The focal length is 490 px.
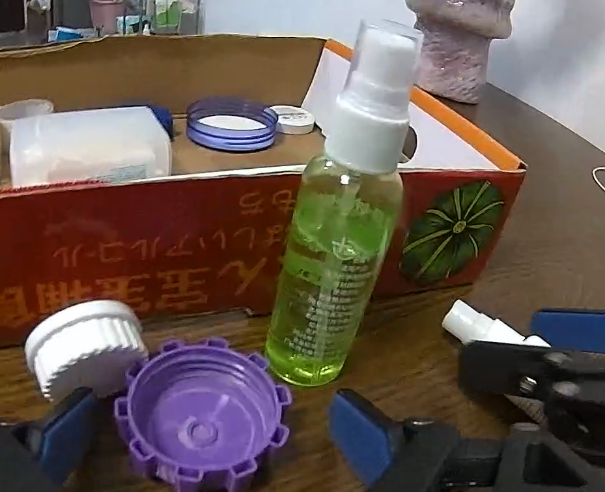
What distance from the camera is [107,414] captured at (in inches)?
5.93

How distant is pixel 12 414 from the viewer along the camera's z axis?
0.141 m

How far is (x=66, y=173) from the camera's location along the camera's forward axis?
8.57 inches

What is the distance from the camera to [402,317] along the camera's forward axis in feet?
0.738

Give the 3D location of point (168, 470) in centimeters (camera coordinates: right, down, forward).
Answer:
(-3.6, 6.3, 12.4)

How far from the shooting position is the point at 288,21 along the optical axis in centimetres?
130.3

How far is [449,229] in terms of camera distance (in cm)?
21.9

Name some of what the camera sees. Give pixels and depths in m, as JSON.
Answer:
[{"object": "purple cap", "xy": [202, 438], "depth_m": 0.141}]

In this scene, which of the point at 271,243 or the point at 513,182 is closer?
the point at 271,243

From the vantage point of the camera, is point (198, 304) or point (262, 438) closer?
point (262, 438)

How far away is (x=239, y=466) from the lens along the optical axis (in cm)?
12.8

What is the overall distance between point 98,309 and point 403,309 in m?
0.143

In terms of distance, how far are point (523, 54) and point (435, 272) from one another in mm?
622

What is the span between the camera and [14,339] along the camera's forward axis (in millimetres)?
161

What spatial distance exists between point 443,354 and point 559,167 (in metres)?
0.356

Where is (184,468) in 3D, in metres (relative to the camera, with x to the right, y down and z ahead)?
(-0.031, 0.061, 0.121)

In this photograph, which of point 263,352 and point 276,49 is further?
point 276,49

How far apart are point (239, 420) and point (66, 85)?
28.5 centimetres
